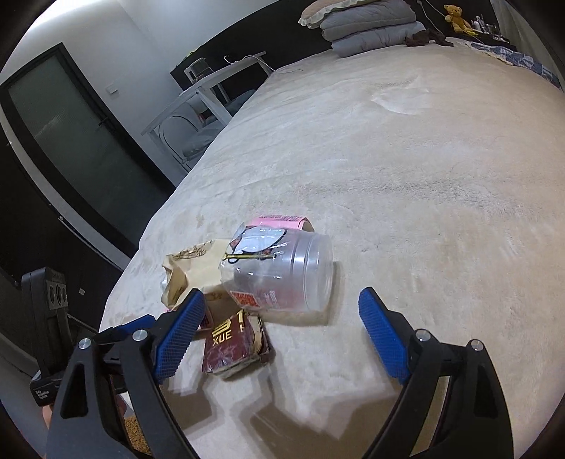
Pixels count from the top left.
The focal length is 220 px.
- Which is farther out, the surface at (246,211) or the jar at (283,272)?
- the surface at (246,211)
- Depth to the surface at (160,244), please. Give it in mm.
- 359 millimeters
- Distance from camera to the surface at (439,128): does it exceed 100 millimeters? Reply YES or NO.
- YES
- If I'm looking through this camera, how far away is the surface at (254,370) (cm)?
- 16.1 centimeters
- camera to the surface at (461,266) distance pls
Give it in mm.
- 123 millimeters
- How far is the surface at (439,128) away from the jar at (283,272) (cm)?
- 27.4 centimeters
